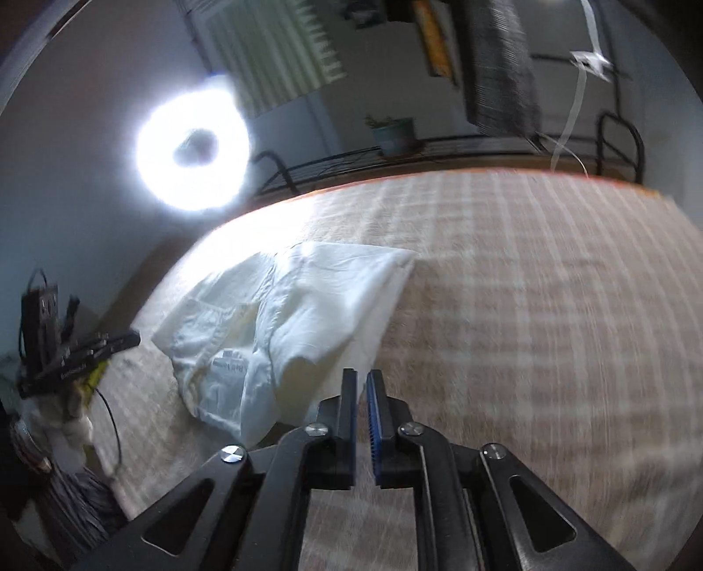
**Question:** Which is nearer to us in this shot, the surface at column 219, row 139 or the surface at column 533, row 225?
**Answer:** the surface at column 533, row 225

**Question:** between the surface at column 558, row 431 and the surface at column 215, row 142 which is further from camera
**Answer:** the surface at column 215, row 142

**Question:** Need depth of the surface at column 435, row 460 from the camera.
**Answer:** around 6.2 cm

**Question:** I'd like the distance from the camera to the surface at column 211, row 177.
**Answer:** around 55.9 cm

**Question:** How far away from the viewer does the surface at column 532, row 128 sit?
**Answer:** around 45.9 cm

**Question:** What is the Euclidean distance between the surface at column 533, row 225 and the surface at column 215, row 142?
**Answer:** around 66.6 cm

